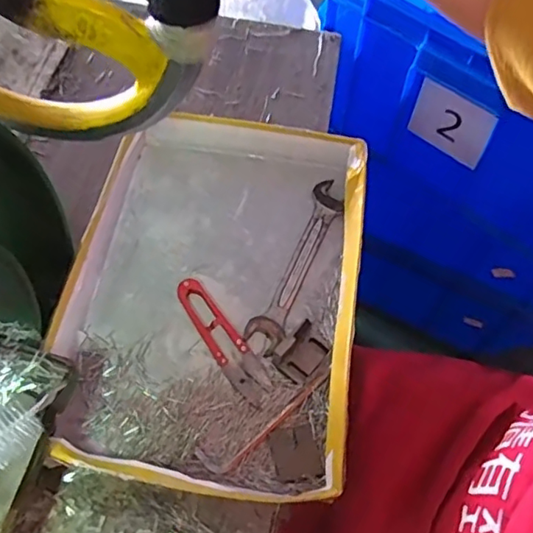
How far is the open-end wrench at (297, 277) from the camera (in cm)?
48.0
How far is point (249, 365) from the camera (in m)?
0.44
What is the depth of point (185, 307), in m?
0.43
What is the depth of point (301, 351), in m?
0.42
